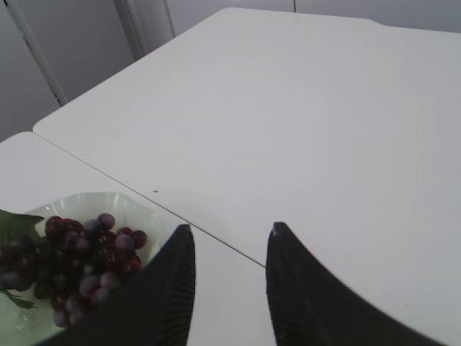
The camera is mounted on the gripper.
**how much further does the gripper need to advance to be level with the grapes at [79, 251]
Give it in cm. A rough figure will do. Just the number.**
18

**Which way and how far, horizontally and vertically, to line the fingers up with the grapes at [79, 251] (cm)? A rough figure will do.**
left: 14 and down: 15

